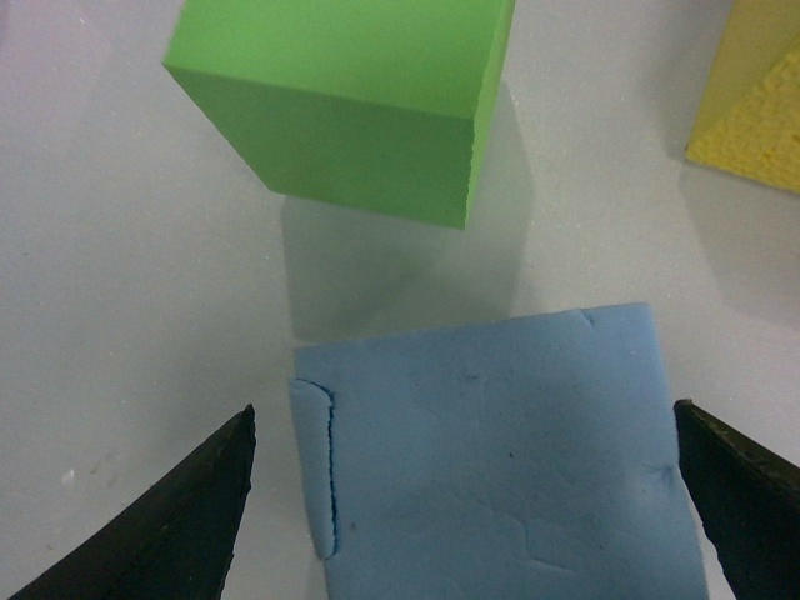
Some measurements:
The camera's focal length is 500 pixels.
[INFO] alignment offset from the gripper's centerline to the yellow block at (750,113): Right by 7.6 centimetres, then up by 5.0 centimetres
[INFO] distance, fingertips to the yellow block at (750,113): 10.5 centimetres
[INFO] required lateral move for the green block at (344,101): Left
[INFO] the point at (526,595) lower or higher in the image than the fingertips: Lower
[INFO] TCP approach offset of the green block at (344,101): 2.3 centimetres
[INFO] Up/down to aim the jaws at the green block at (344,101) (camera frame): Up
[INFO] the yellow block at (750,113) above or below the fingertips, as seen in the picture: Above
